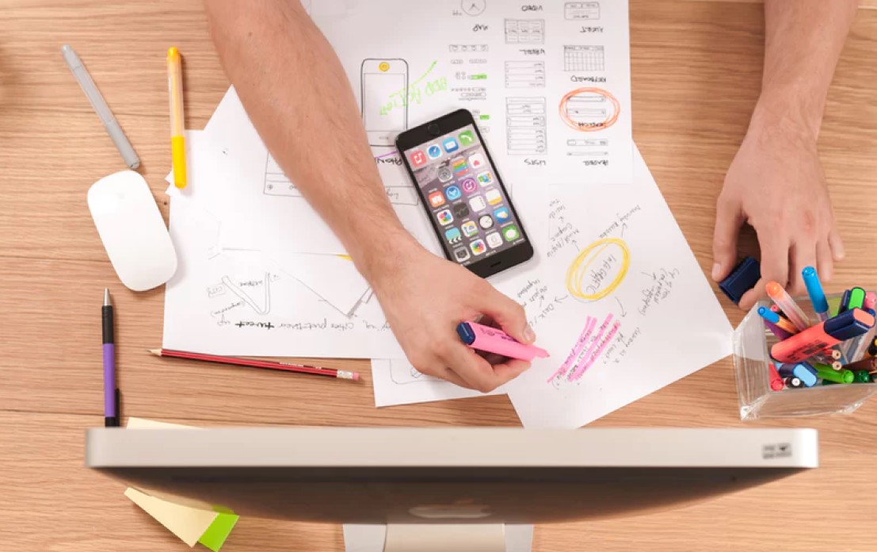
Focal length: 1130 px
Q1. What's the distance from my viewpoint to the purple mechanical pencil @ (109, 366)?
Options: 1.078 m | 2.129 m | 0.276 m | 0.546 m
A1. 1.078 m

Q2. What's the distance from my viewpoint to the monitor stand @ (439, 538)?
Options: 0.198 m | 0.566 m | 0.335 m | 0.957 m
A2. 0.957 m

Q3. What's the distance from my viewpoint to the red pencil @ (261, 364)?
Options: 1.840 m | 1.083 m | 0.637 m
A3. 1.083 m

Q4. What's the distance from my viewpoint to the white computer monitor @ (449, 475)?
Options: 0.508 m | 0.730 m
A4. 0.730 m

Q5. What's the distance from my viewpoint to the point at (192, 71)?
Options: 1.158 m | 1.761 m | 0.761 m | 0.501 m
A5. 1.158 m

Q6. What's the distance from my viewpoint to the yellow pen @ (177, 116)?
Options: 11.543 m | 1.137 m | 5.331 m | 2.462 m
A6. 1.137 m

